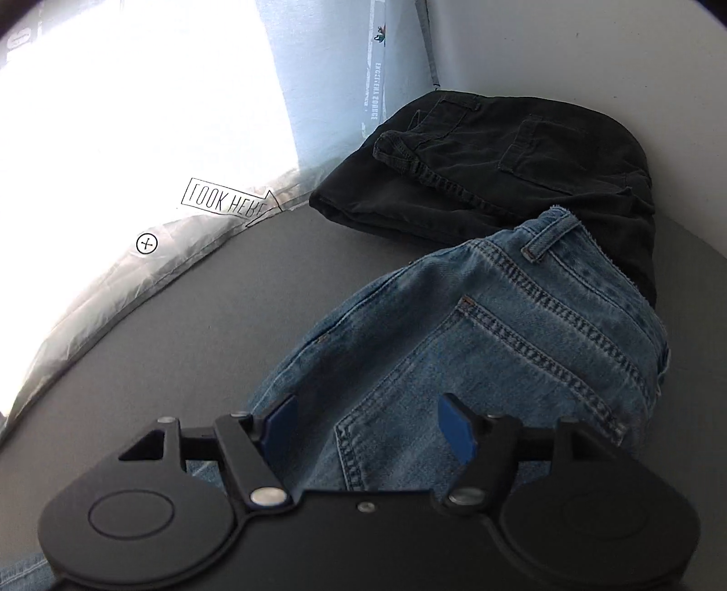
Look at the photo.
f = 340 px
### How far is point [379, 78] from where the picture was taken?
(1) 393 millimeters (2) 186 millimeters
(1) 393 millimeters

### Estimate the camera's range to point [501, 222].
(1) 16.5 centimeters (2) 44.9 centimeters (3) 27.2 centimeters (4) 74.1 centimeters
(3) 27.2 centimeters

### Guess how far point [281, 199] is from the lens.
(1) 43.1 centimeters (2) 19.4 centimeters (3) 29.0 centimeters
(1) 43.1 centimeters

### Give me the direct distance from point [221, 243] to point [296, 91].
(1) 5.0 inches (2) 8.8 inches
(2) 8.8 inches

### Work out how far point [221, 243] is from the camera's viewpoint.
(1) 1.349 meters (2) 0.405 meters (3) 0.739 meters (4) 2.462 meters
(2) 0.405 meters

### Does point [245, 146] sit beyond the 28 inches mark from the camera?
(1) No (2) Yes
(1) No

